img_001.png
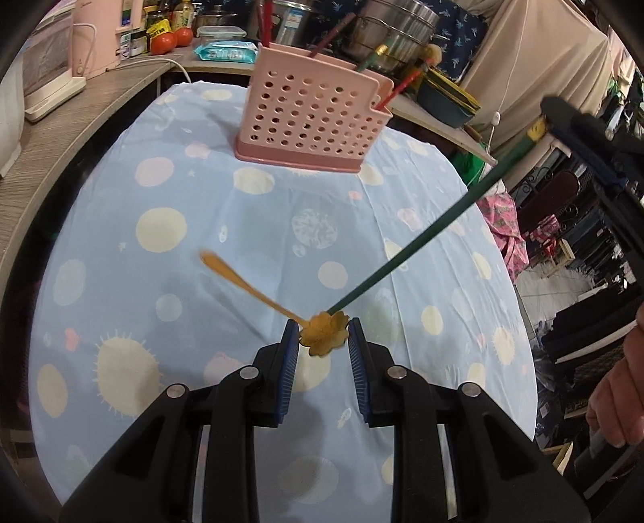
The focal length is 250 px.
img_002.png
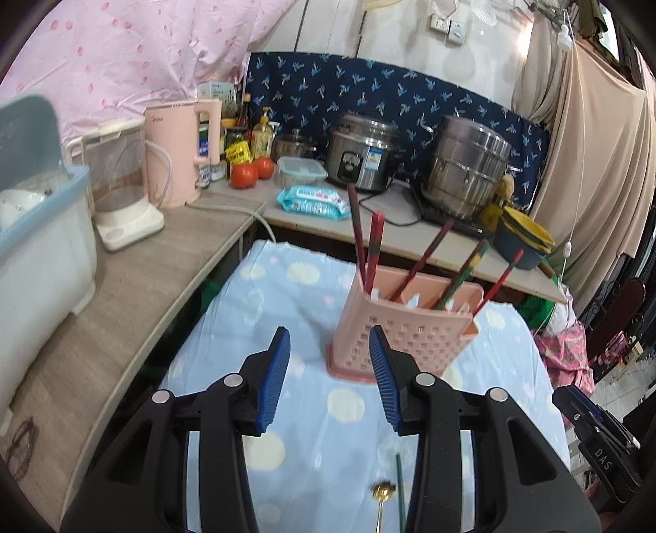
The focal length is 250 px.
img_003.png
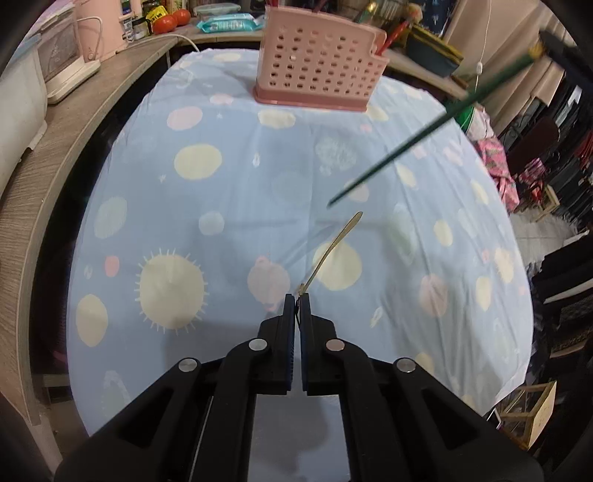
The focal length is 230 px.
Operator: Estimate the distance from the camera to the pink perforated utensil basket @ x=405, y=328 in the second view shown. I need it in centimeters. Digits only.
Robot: 25.5
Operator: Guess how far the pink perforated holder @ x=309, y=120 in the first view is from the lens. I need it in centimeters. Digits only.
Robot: 25.3
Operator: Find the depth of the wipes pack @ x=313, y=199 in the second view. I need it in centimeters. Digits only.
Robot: 62.1
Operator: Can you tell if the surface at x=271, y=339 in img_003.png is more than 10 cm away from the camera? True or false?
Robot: False.
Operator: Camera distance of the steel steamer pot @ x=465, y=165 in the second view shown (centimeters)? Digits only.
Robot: 64.4
